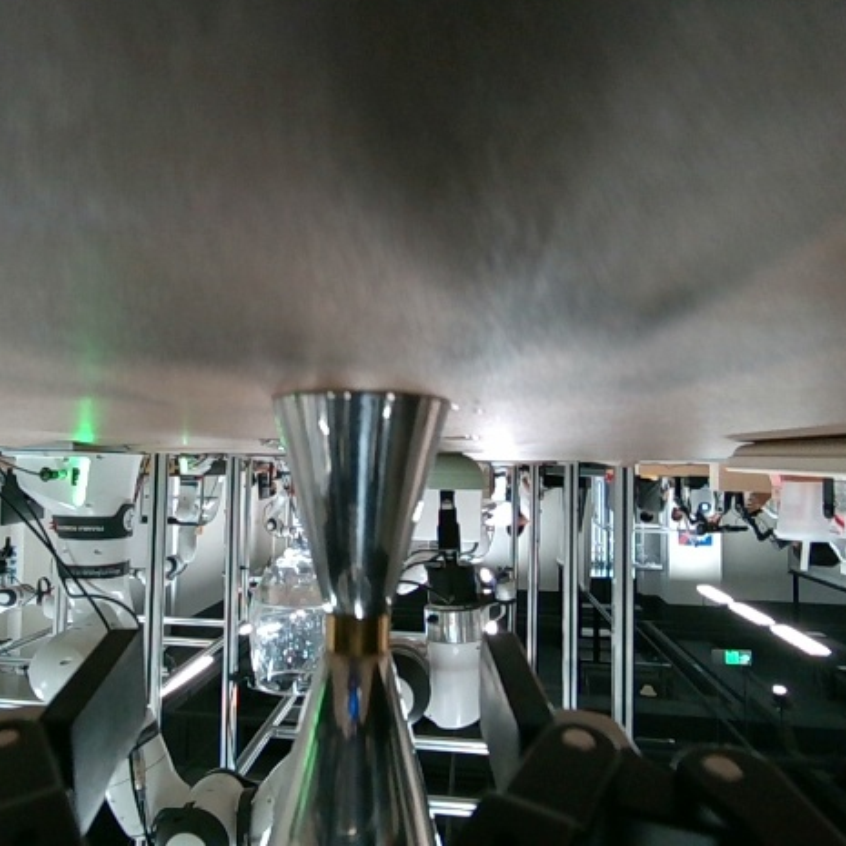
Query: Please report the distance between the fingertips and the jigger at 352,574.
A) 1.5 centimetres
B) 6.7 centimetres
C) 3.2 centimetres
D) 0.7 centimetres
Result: C)
